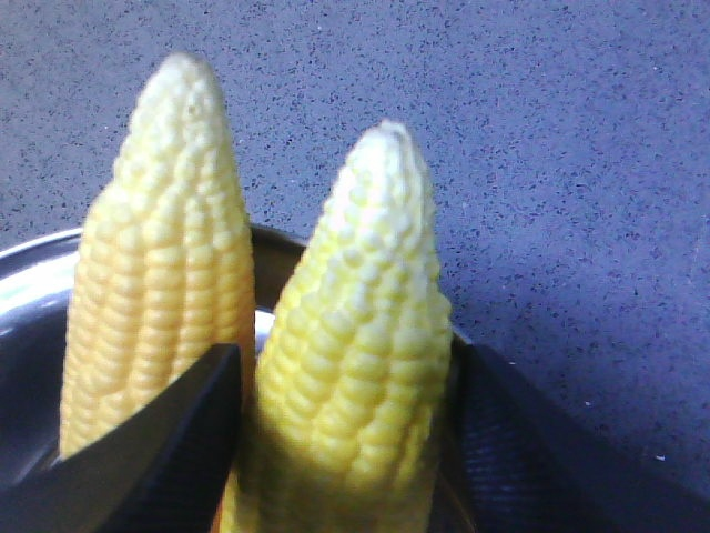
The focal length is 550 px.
Query: Range to point 103,43?
Result: 0.399 meters
Query: Along the viewing direction, how far away is point 363,229?
Result: 0.100 meters
Query: Say which is more distant from the camera: the shorter cob seen at 359,332 or point 94,30.
Result: Point 94,30
Query: What's the depth to point 529,220?
Result: 0.299 meters
Query: Where along the depth axis is the taller cob seen at 155,278, counting from the camera?
Result: 0.109 meters
